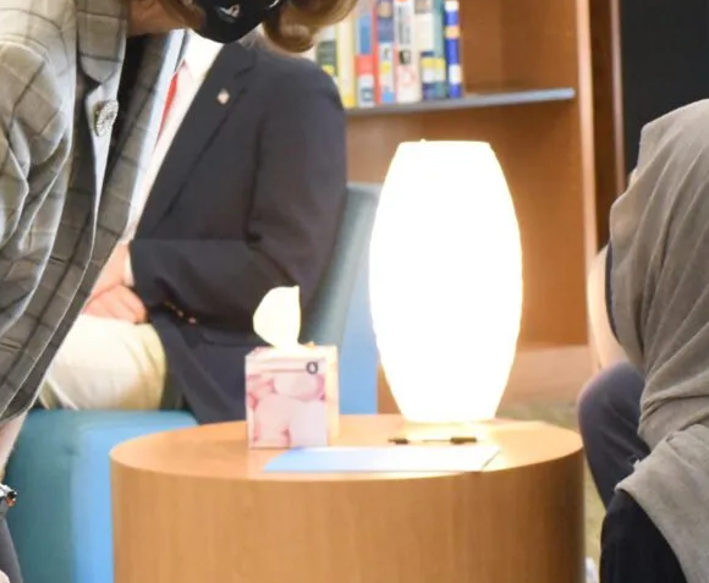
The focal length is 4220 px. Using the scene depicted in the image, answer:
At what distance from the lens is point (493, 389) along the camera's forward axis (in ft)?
21.4

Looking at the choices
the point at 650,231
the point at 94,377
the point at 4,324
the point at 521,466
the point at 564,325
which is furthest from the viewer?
the point at 564,325

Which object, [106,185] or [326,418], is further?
[326,418]

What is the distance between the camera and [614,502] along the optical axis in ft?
9.99

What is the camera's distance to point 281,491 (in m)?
5.70

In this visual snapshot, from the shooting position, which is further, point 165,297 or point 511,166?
point 511,166

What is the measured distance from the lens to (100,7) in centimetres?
372

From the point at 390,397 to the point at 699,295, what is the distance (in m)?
7.00

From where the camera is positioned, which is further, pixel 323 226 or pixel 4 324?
pixel 323 226

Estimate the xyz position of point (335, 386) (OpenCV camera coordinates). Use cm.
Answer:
(-3, 14, 622)

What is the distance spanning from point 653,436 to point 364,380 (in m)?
3.96

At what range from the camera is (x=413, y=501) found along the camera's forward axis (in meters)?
5.70

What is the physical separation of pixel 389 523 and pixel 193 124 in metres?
1.60

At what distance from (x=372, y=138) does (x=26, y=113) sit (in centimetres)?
728

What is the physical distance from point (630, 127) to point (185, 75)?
4133mm

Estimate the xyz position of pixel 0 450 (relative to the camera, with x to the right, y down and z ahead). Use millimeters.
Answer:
(-364, 163, 4355)

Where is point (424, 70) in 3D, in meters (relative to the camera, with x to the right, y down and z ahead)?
(0.17, -0.55, 10.40)

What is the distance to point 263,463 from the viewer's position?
595 centimetres

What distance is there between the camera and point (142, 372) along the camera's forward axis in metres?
7.10

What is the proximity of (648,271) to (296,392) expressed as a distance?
2.92 metres

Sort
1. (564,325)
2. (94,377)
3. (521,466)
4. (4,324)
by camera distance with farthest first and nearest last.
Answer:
1. (564,325)
2. (94,377)
3. (521,466)
4. (4,324)

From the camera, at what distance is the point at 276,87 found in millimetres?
7143

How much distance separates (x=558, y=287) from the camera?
35.6 feet
